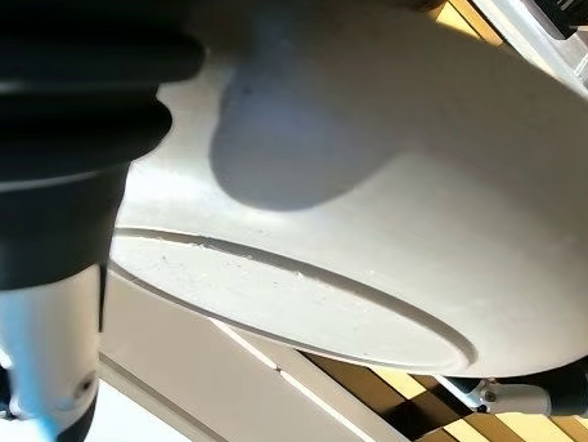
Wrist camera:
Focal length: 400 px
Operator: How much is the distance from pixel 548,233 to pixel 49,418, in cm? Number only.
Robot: 10.8
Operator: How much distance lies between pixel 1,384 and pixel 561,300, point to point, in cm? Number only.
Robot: 11.6
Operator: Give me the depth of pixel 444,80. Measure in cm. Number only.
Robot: 7.5
